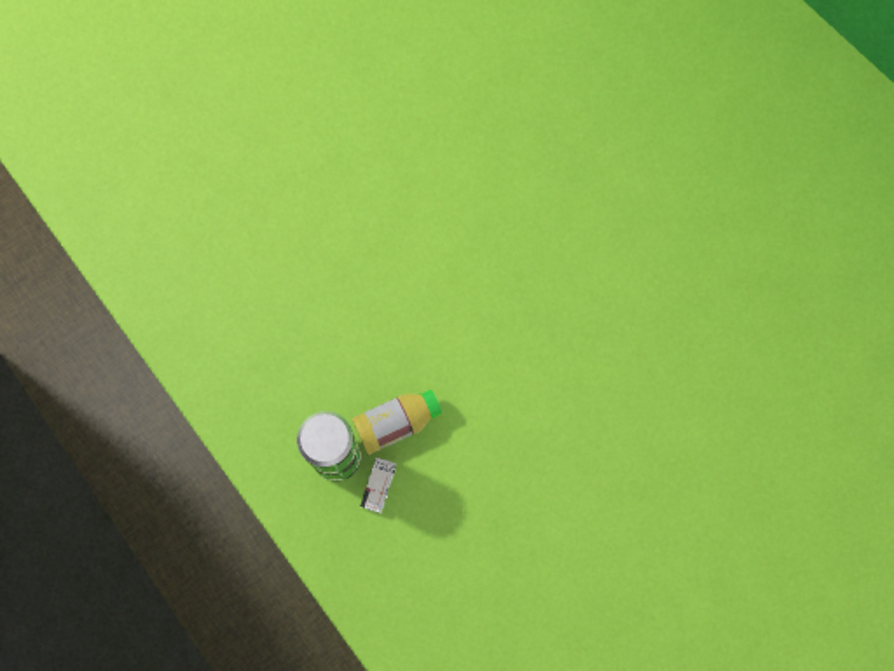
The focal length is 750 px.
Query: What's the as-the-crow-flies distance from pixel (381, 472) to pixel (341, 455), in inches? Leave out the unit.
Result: 4.8
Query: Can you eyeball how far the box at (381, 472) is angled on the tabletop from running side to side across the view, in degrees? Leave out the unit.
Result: 73
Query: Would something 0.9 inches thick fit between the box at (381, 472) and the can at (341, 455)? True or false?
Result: False
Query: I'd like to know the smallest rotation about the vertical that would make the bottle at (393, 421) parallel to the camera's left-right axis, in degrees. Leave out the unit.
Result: 26
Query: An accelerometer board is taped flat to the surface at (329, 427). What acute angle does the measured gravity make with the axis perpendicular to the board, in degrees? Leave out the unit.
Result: 1
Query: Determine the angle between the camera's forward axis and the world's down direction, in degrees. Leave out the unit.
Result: 18
